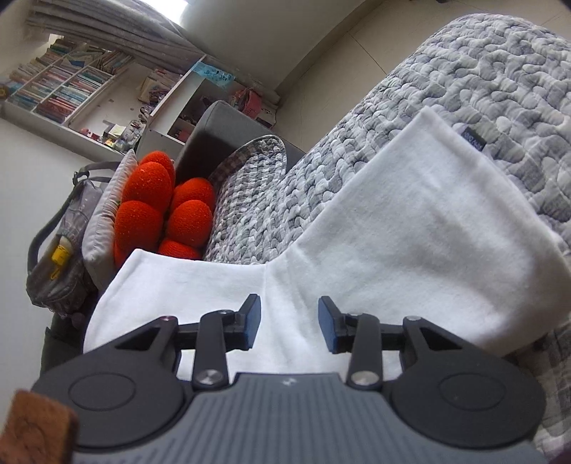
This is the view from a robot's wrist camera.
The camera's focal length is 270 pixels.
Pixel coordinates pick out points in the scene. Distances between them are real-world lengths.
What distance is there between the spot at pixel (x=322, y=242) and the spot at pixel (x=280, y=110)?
192.3 centimeters.
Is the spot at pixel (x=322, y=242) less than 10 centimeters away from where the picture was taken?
Nope.
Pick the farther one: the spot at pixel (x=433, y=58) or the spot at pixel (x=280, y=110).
The spot at pixel (x=280, y=110).
